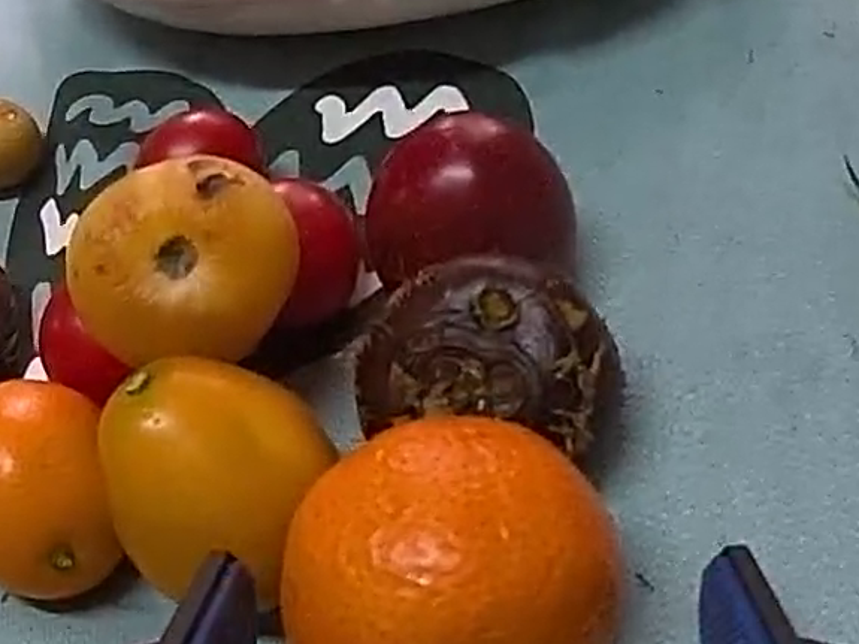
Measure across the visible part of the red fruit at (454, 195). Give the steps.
Physical size ≈ 3.6 cm
Endpoints: (366, 206), (565, 183)
Size in pixels = sqrt((565 - 366)^2 + (206 - 183)^2) = 200 px
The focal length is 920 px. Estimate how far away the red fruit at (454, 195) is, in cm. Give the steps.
Depth = focal length * physical size / size in pixels = 920 * 3.6 / 200 = 16.6 cm
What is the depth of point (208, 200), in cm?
13.6
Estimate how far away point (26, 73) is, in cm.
26.8
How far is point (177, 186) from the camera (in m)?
0.137
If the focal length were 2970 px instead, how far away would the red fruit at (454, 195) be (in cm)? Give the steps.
Depth = focal length * physical size / size in pixels = 2970 * 3.6 / 200 = 53.5 cm
